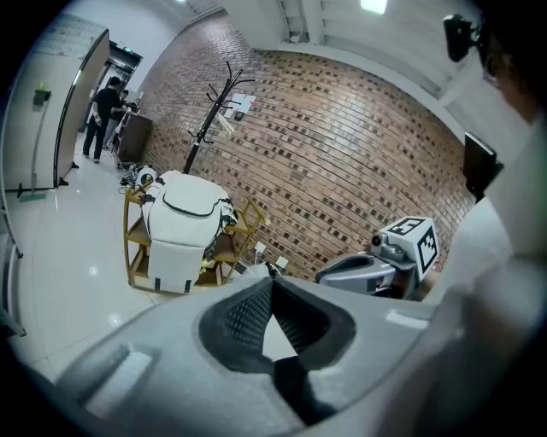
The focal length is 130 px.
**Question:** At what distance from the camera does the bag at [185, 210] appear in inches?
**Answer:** 19.0 in.

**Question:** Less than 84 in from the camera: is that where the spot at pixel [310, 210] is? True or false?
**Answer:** True.

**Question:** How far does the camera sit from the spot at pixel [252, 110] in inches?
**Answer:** 41.4 in.

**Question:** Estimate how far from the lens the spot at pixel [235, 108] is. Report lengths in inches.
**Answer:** 42.9 in.

